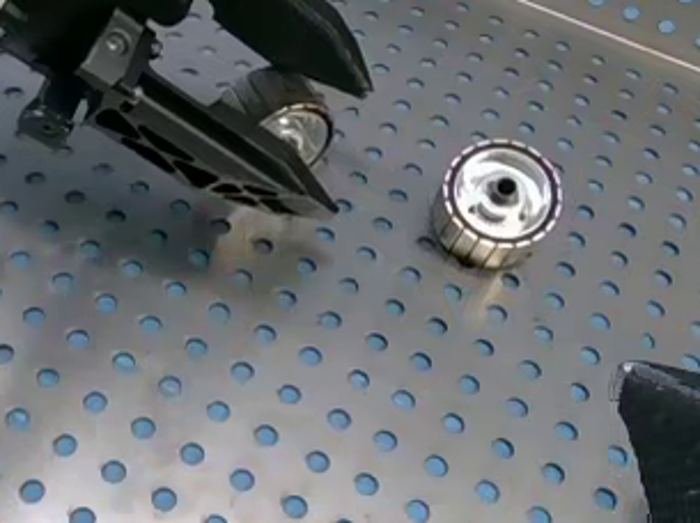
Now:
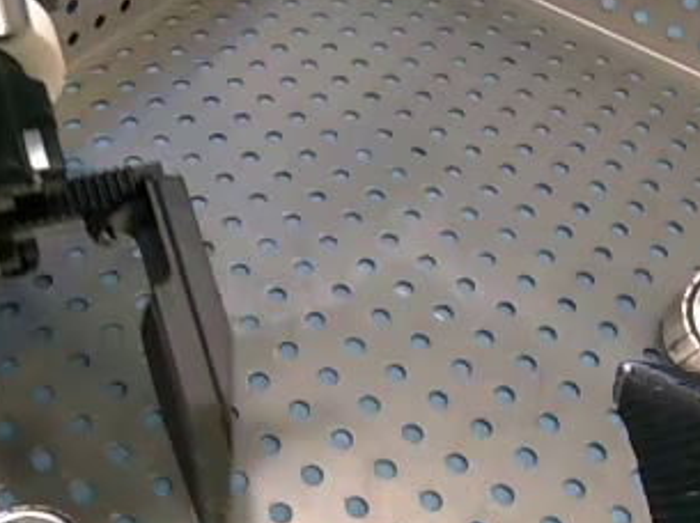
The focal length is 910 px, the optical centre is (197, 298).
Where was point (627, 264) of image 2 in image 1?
[398, 160]
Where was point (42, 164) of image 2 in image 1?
moved
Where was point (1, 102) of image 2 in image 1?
moved
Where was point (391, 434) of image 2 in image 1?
[175, 349]
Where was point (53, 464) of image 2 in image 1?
out of view
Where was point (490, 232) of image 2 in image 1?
hidden
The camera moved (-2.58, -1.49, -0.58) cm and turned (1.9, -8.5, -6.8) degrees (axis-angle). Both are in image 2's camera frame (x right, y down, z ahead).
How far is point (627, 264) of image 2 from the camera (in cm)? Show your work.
Match in image 1: (398, 160)
Lens distortion: small
Without the rotation = (398, 160) rotated by (-1.9, 8.5, 6.8) degrees = (558, 219)
Disparity in x = 558 − 627 = -69 px
Pixels from centre = 558 − 197 = 361 px
Depth = (focal length × move right − pixels from centre × move ahead) ÷ disparity = (910 × (-2.58) − 361 × (-0.58)) ÷ (-69) = (-2347.8 − (-209.38)) ÷ (-69) = -2138.42 ÷ (-69) = 31.0 cm
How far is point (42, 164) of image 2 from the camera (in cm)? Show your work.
Match in image 1: it moved, so can't triangulate
Depth ≈ 16.1 cm
